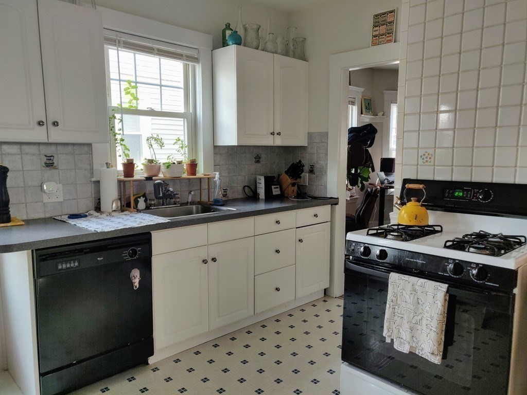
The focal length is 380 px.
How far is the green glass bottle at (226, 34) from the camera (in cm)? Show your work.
Edges: (229, 23), (222, 46)
Actual size ≈ 20.6 cm
Size in pixels = √((229 - 222)² + (46 - 23)²) = 24 px
Depth = focal length · actual size / size in pixels = 380 · 20.6 / 24 = 326.2 cm
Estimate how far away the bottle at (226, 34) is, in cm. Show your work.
Edges: (229, 23), (222, 46)
Actual size ≈ 20.6 cm
Size in pixels = √((229 - 222)² + (46 - 23)²) = 24 px
Depth = focal length · actual size / size in pixels = 380 · 20.6 / 24 = 326.2 cm
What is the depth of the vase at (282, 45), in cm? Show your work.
Edges: (282, 36), (280, 54)
Actual size ≈ 17.2 cm
Size in pixels = √((282 - 280)² + (54 - 36)²) = 18 px
Depth = focal length · actual size / size in pixels = 380 · 17.2 / 18 = 363.1 cm
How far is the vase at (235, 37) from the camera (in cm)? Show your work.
Edges: (226, 38), (242, 38)
Actual size ≈ 12.3 cm
Size in pixels = 242 - 226 = 16 px
Depth = focal length · actual size / size in pixels = 380 · 12.3 / 16 = 292.1 cm
